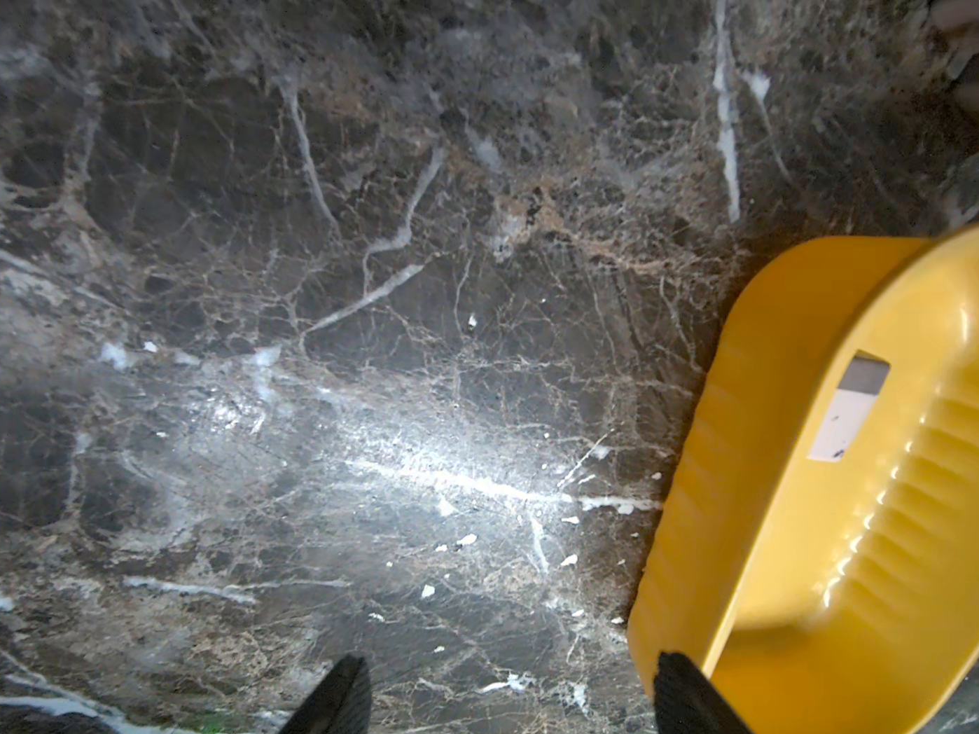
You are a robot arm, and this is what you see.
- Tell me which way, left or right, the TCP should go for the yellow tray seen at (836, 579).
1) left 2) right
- 2) right
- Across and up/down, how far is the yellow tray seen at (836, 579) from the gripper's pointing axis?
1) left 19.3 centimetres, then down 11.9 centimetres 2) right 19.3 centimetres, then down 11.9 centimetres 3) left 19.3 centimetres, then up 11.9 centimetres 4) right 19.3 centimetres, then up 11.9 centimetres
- 2) right 19.3 centimetres, then down 11.9 centimetres
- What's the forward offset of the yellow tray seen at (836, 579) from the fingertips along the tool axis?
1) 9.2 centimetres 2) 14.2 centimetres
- 2) 14.2 centimetres
